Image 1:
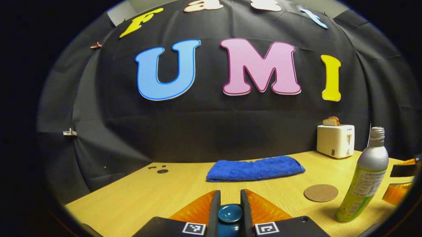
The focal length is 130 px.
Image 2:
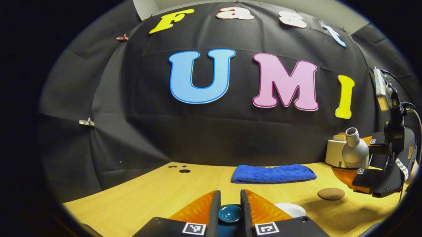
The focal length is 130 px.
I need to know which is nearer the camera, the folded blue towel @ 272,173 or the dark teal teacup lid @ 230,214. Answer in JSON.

{"result": "dark teal teacup lid"}

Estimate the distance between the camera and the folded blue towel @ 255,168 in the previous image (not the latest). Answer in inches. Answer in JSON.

{"result_in": 16.8}

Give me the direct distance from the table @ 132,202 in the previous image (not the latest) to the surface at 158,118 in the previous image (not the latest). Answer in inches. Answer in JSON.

{"result_in": 16.6}

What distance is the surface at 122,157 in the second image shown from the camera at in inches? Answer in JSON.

{"result_in": 22.5}

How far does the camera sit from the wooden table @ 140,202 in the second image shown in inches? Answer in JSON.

{"result_in": 9.7}

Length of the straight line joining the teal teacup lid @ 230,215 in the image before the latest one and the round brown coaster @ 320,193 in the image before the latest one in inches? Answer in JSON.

{"result_in": 11.6}

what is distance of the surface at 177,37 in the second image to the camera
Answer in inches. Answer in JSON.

{"result_in": 24.9}

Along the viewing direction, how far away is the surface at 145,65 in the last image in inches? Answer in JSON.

{"result_in": 25.5}

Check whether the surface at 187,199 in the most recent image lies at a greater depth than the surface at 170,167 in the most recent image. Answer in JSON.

{"result": false}

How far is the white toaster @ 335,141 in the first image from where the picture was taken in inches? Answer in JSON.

{"result_in": 14.5}

